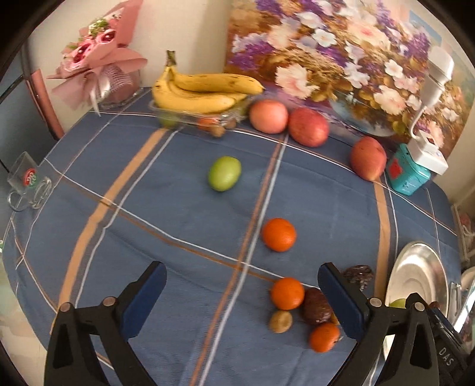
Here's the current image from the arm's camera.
- Should a gripper that must stay clear of the dark wrinkled fruit near column 317, row 311 avoid moving left from the green fruit near column 225, row 172, as seen by the camera?
[A] yes
[B] no
- [B]
- After rotating the picture half a turn, is the green fruit near column 225, row 172 on the left or right of the dark wrinkled fruit near column 317, row 311?
[A] left
[B] right
- [B]
- Would the green fruit near column 225, row 172 need a longer hook than the dark wrinkled fruit near column 317, row 311 to pull it in to the camera?
[A] yes
[B] no
- [A]
- Moving straight from the camera at a steady speed, which of the green fruit near column 225, row 172 or the dark wrinkled fruit near column 317, row 311 would be reached sooner?
[A] the dark wrinkled fruit
[B] the green fruit
- [A]
